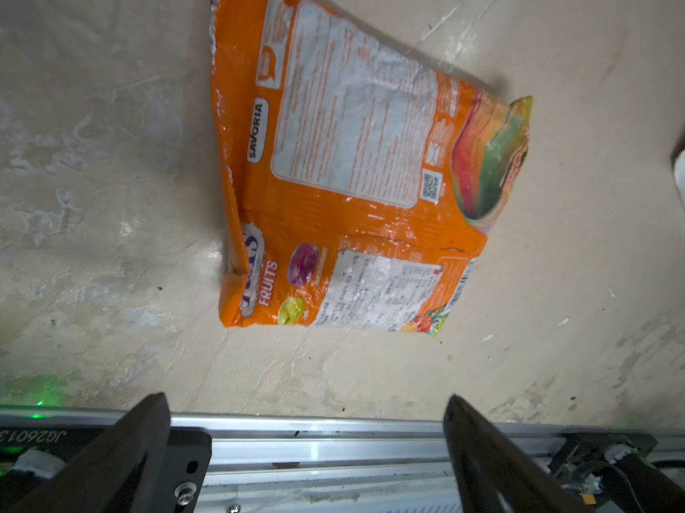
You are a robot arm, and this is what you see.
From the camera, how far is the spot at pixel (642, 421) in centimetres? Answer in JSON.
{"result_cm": 43.0}
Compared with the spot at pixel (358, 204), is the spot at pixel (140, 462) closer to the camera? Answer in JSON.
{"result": true}
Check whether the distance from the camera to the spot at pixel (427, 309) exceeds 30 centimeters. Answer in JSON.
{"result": false}
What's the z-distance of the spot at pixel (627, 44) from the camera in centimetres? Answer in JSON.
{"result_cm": 18.0}
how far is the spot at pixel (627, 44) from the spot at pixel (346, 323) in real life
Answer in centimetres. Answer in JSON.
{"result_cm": 21.3}
